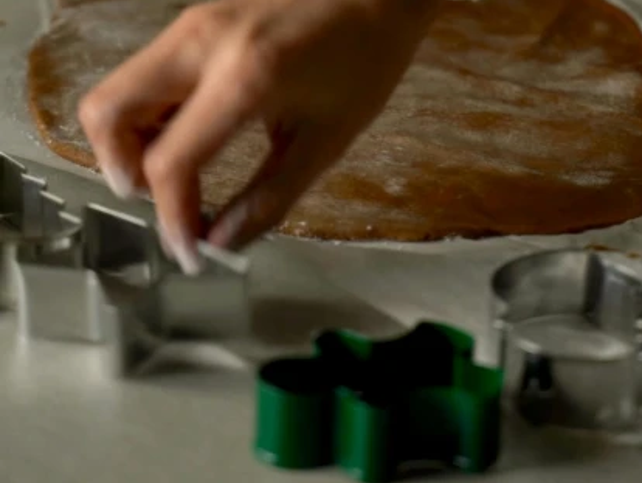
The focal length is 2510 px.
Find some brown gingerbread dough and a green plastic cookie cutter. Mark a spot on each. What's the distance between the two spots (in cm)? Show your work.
Brown gingerbread dough: pixel (452, 120), depth: about 115.4 cm
Green plastic cookie cutter: pixel (382, 404), depth: about 91.1 cm
Gap in the image plane: about 8.7 cm
Depth gap = 115.4 - 91.1 = 24.3 cm
Distance = sqrt(gap in the image plane^2 + depth gap^2) = sqrt(8.7^2 + 24.3^2) = 25.8 cm
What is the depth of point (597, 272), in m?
0.987
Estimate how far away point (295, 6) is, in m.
0.936
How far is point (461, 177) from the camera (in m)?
1.098
